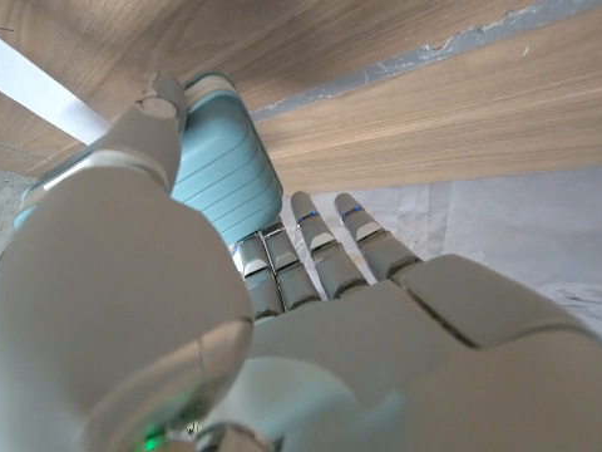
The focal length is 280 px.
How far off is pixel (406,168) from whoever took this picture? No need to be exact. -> 41cm
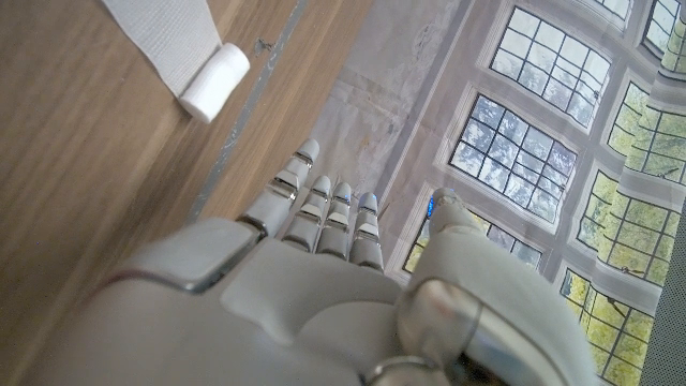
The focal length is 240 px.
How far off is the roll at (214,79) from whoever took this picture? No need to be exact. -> 17cm
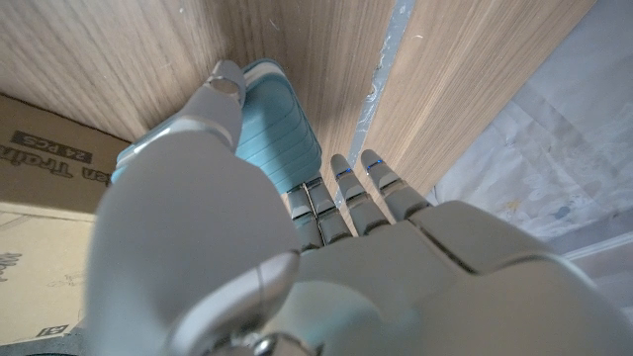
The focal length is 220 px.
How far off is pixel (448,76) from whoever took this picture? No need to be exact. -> 25cm
